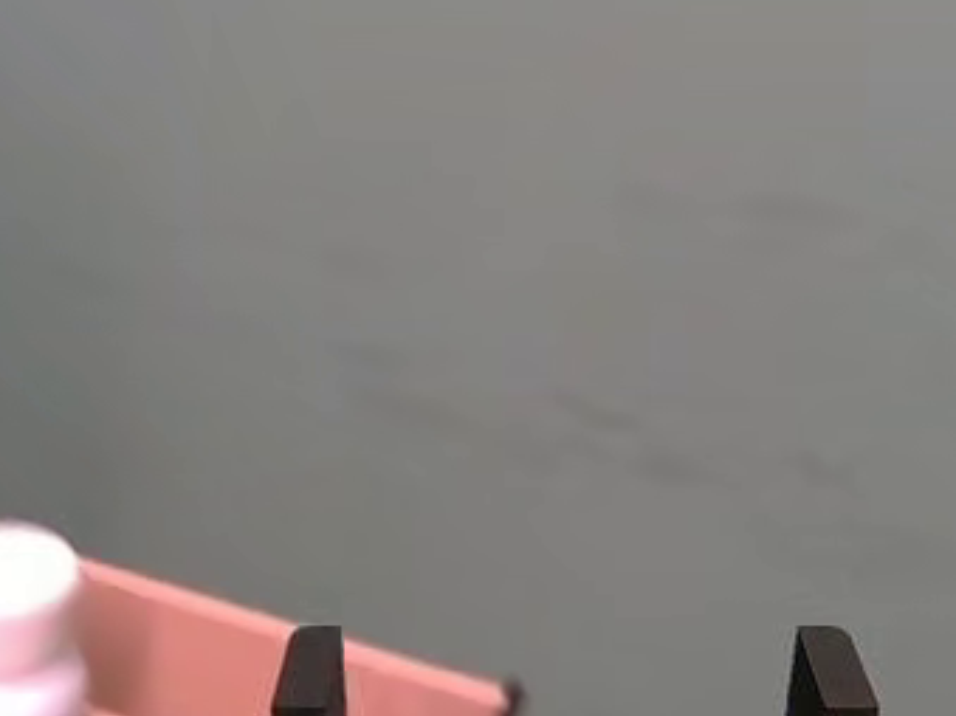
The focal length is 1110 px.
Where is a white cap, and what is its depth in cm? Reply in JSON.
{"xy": [7, 576], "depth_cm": 27.8}
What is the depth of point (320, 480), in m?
0.520
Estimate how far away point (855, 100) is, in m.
0.426
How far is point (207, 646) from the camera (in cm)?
37.3
